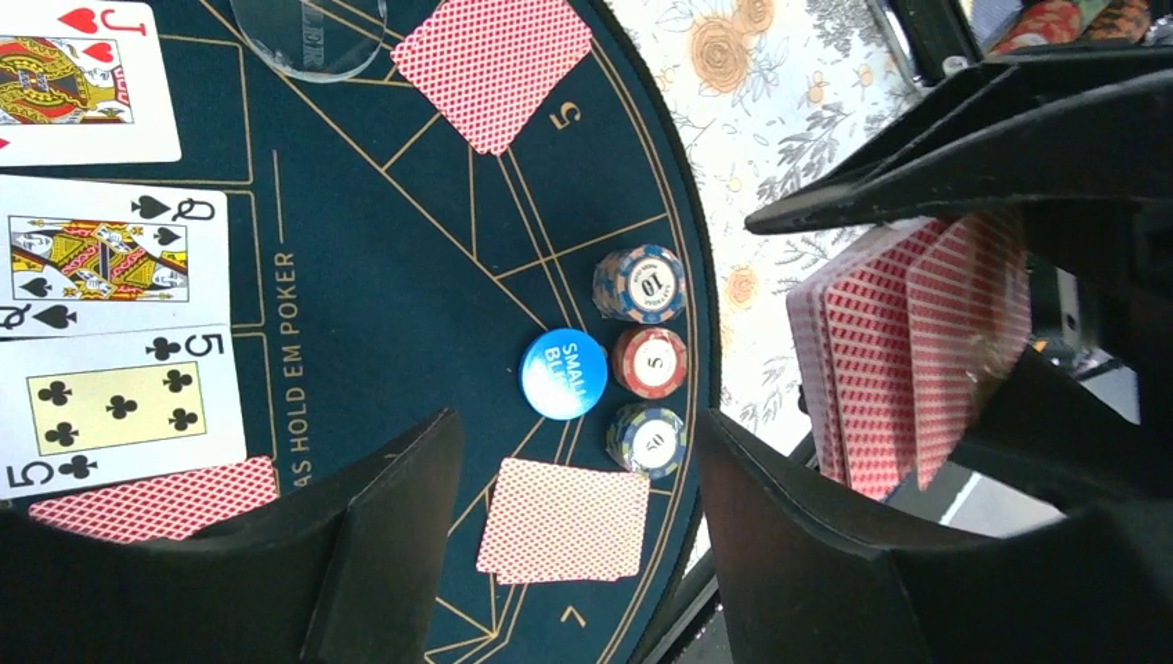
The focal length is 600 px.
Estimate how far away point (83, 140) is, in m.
0.236
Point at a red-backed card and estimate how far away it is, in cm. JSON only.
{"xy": [169, 505], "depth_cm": 25.9}
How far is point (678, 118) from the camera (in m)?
0.349
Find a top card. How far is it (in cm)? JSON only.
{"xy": [87, 114], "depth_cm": 23.6}
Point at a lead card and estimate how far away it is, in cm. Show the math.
Position in the image: (119, 414)
Opposite edges: (109, 335), (123, 480)
Size in pixels = √((123 - 109)² + (480 - 335)²) = 146 px
Actual size ≈ 6.2 cm
Depth = focal length × actual size / size in pixels = 600 × 6.2 / 146 = 25.5 cm
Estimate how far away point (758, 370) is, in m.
0.389
